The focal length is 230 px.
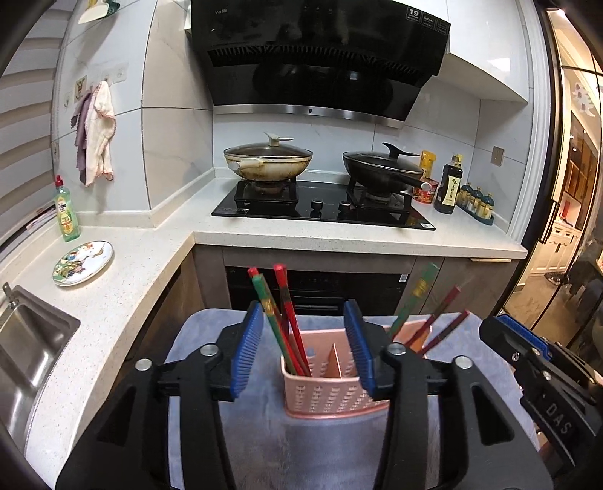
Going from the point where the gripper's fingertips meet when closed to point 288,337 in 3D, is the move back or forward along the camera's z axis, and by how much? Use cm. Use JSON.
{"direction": "forward", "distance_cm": 9.1}

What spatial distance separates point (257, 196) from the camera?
2.648 ft

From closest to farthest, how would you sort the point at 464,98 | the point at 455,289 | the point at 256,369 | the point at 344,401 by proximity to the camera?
the point at 455,289, the point at 344,401, the point at 256,369, the point at 464,98

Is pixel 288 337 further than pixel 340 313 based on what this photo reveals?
No

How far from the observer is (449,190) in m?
0.85

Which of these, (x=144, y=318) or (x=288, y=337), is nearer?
(x=288, y=337)

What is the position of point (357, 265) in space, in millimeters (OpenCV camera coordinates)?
(167, 64, 680)

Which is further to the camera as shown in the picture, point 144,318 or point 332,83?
point 332,83

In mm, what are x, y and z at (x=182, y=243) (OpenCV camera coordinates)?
(-306, -3, 542)

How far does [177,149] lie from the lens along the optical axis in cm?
68.2

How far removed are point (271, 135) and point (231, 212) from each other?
11.68 inches

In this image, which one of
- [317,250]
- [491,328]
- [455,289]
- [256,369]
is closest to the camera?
[491,328]

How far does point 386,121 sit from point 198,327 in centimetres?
108.3

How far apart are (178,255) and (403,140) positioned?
1121 mm

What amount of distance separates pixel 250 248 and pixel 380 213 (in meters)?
0.47

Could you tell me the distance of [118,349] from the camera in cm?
26.4

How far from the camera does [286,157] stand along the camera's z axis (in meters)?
0.69

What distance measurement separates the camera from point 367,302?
76.4 centimetres

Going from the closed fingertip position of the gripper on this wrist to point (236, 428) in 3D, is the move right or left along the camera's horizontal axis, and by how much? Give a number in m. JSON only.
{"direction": "left", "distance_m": 0.093}

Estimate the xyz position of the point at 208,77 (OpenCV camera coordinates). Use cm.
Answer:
(-39.0, -70.2, 72.7)

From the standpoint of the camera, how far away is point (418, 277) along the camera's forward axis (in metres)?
0.72

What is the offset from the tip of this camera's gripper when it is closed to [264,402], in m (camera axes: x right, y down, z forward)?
(-0.056, 0.205, 0.160)

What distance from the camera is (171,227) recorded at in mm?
608

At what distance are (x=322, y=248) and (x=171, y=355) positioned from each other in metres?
0.46

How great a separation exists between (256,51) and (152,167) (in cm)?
55.8

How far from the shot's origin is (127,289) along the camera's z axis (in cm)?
36.8

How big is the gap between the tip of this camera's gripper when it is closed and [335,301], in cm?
65.4
